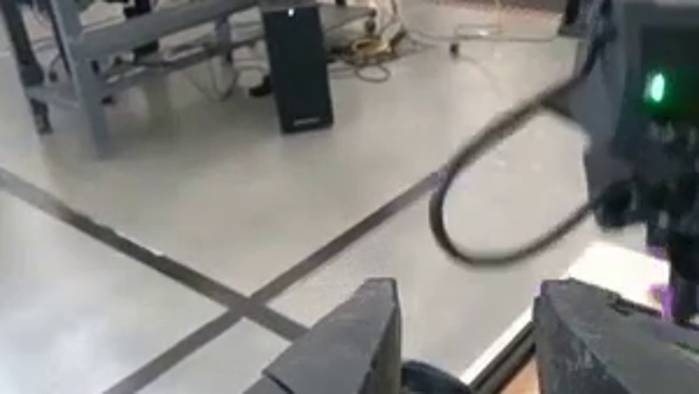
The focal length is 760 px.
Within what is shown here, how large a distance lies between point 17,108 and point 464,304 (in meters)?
2.996

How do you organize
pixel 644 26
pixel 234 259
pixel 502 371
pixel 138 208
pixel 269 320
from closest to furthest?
1. pixel 644 26
2. pixel 502 371
3. pixel 269 320
4. pixel 234 259
5. pixel 138 208

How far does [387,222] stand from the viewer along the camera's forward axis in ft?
8.898

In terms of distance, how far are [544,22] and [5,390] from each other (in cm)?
364.5

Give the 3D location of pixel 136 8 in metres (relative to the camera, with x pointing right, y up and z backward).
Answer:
(-0.989, 0.882, -3.590)

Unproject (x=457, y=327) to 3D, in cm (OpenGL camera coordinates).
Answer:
(31.0, -37.0, -213.2)

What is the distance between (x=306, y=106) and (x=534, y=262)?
150.3cm

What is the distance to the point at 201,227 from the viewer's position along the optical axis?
9.321ft

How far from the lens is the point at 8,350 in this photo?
231.2 centimetres

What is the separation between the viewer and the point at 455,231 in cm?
259.0

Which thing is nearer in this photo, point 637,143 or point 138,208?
point 637,143

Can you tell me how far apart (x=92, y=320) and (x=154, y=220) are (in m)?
0.621

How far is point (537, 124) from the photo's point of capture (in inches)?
130.25

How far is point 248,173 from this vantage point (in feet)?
10.501

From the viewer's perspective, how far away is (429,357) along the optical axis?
203.4 centimetres

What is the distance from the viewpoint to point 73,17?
3233 millimetres

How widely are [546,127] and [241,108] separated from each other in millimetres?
1532

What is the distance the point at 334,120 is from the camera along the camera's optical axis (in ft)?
11.719

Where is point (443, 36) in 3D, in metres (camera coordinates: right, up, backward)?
(0.576, 0.973, -4.537)

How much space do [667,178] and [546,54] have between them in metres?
3.897

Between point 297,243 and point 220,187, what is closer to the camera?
point 297,243

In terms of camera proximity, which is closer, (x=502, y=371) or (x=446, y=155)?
(x=502, y=371)

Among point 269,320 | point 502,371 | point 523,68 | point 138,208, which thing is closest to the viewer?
point 502,371
